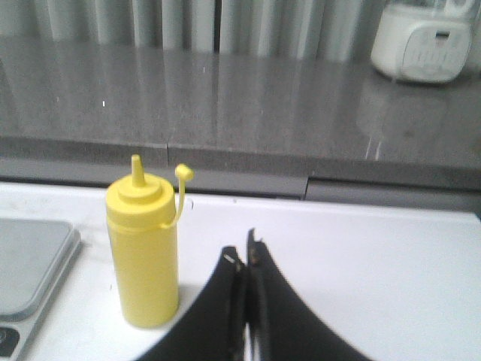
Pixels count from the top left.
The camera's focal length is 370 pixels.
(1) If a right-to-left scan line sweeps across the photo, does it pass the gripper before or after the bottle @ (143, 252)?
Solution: before
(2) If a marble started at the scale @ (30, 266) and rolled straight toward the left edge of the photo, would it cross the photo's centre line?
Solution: no
